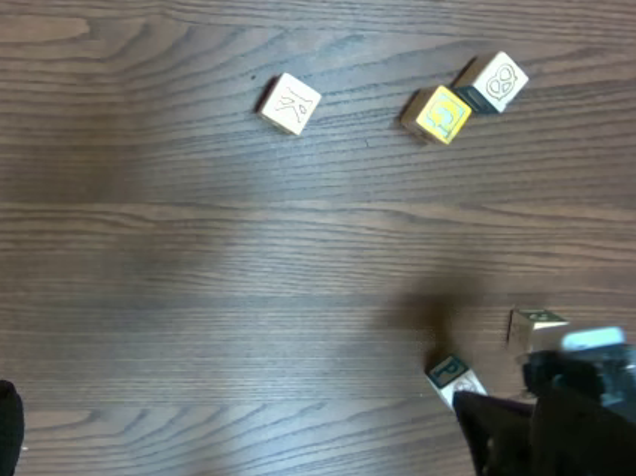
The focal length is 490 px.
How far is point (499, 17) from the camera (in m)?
0.35
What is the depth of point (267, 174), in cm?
35.2
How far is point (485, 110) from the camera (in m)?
0.34
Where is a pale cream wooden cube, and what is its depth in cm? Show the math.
Location: (289, 107)
Edges: (278, 124), (302, 83)
Span in pixels = sqrt((302 - 278)**2 + (124 - 83)**2) = 48 px
Physical span ~ 3.1 cm
Distance = focal length * physical span / span in pixels = 490 * 3.1 / 48 = 31.6 cm
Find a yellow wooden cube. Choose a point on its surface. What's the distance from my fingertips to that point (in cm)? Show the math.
Where the fingertips would meet: at (264, 409), depth ~ 9.5 cm
Yellow wooden cube: at (436, 116), depth ~ 32.7 cm
Forward = object depth - fingertip depth = 32.7 - 9.5 = 23.2 cm
Right of the fingertips ~ 11.3 cm
Down from the fingertips ~ -11.6 cm
Distance = sqrt(forward**2 + right**2 + down**2) = sqrt(23.2**2 + 11.3**2 + (-11.6)**2) = 28.3 cm
